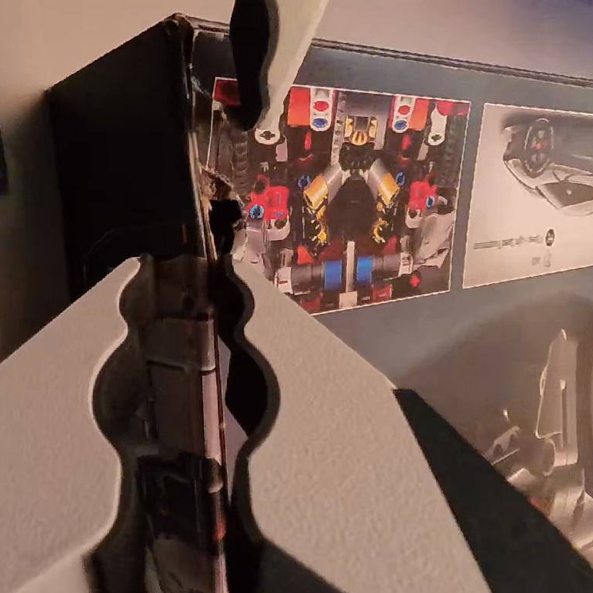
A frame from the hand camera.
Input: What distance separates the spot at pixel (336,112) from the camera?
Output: About 16.7 centimetres.
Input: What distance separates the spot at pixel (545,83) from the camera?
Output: About 23.9 centimetres.
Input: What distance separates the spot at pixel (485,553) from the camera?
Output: About 7.4 centimetres.
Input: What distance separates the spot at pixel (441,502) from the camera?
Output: About 7.9 centimetres.
